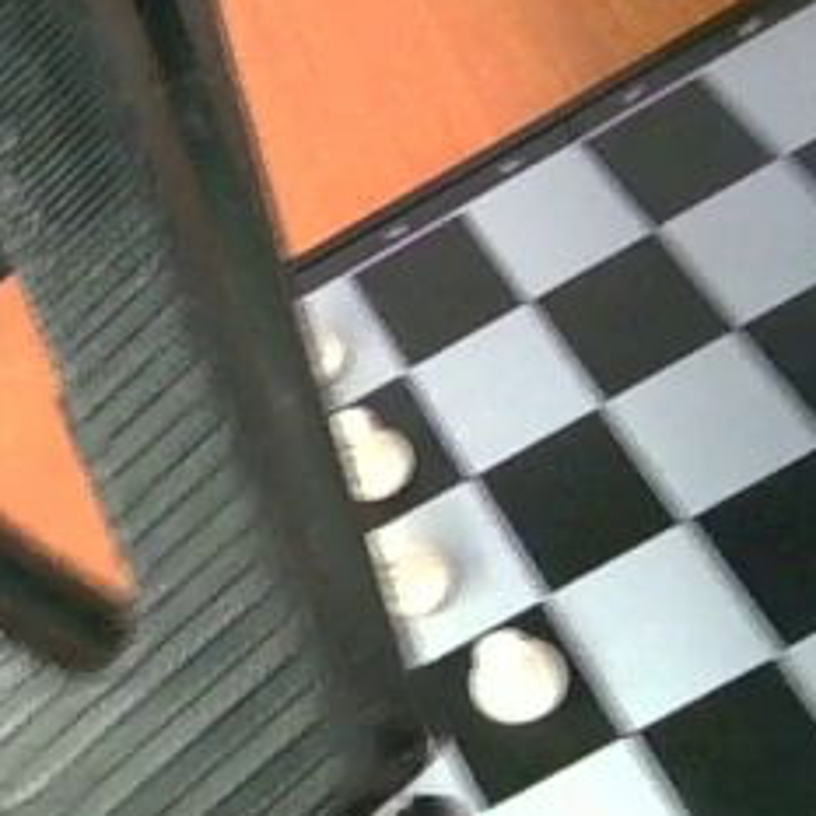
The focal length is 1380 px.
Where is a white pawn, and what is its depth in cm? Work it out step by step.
Pixel: (383, 474)
Opposite edges: (360, 407), (389, 494)
Apparent span = √((389 - 360)² + (494 - 407)²) = 92 px
True span ≈ 2.1 cm
Distance from the camera = focal length × true span / apparent span = 1380 × 2.1 / 92 = 31.5 cm
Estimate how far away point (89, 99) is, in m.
0.076
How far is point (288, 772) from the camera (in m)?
0.075
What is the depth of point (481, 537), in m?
0.286
